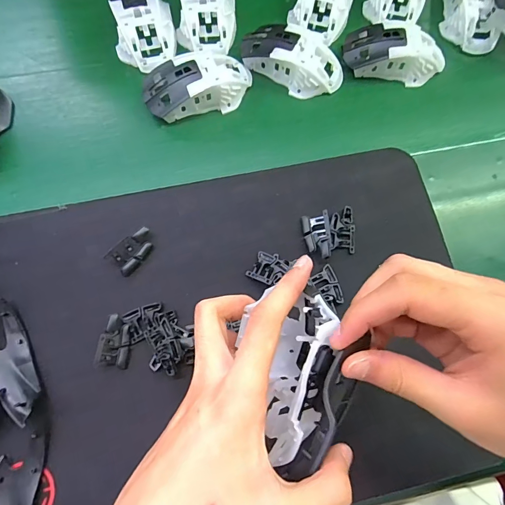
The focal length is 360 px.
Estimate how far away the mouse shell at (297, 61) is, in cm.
39.1
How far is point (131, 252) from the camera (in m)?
0.318
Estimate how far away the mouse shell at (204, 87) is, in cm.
37.5
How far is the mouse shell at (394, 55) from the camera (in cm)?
39.7
